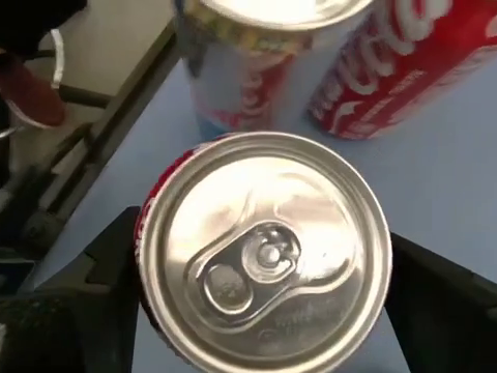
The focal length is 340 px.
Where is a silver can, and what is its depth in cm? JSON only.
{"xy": [264, 249], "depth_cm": 7.5}
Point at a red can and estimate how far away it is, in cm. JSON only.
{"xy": [422, 41], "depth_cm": 10.7}
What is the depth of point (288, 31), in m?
0.073
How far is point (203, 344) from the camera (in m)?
0.071
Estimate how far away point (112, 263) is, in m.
0.069
